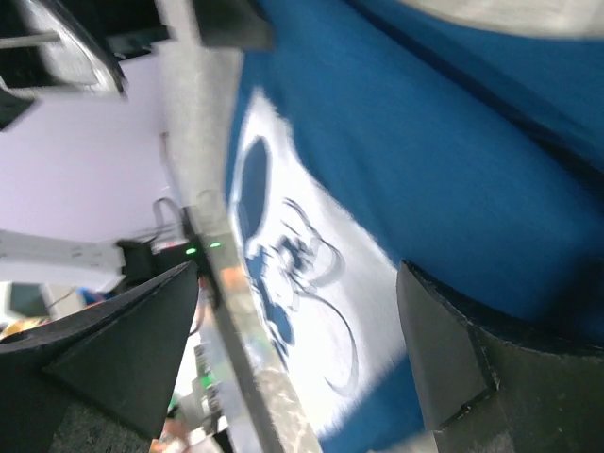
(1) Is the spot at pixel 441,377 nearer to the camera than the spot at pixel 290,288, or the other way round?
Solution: the spot at pixel 441,377
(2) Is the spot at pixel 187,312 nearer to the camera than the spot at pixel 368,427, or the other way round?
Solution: the spot at pixel 187,312
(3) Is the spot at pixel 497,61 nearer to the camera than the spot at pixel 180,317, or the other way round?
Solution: the spot at pixel 497,61
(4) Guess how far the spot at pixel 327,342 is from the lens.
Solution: about 7.4 inches
